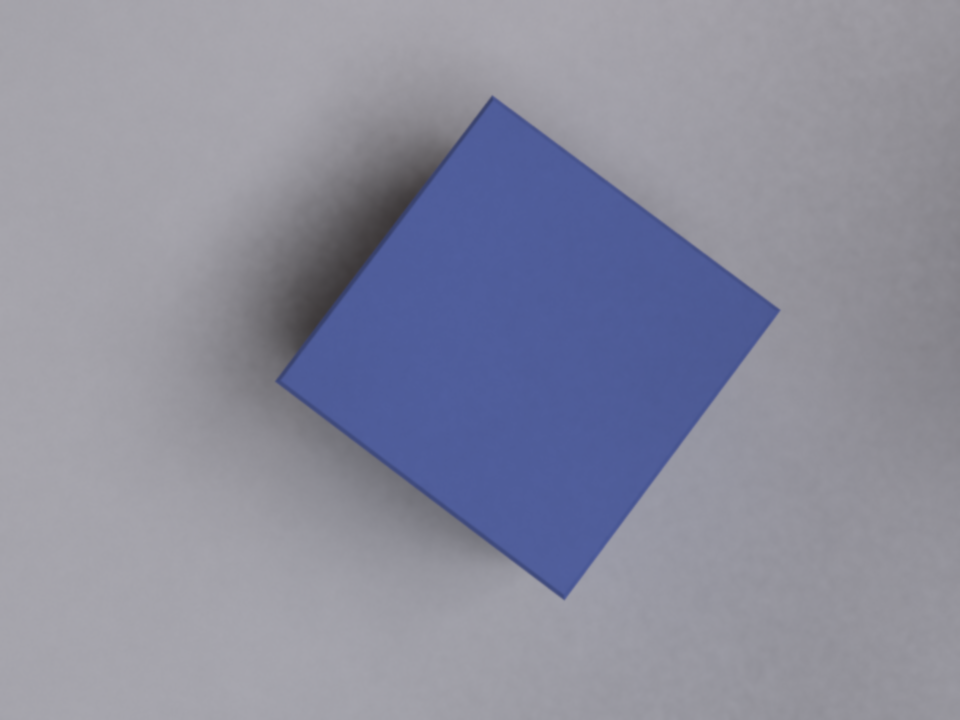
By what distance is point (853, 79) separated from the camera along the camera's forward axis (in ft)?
0.90

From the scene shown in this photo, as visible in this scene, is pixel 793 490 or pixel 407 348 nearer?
pixel 407 348

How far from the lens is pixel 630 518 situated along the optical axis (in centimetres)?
27.2

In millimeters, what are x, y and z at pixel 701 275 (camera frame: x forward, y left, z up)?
(216, -35, 13)

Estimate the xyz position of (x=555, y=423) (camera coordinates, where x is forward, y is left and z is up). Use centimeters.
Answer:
(21.5, -1.2, -1.0)

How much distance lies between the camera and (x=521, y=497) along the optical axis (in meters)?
0.21

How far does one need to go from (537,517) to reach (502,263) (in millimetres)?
40

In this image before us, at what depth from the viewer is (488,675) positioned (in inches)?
10.64

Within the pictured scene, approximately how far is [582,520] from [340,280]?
0.276 ft

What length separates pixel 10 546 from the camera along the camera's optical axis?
272 mm

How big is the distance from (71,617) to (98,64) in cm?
11.0

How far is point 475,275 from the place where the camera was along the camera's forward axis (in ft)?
0.71

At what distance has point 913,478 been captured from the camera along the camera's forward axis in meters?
0.27

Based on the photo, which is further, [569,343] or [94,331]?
[94,331]

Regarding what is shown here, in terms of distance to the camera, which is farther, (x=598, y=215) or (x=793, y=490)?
(x=793, y=490)

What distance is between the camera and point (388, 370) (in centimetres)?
21.6

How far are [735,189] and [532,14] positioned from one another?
0.05 m
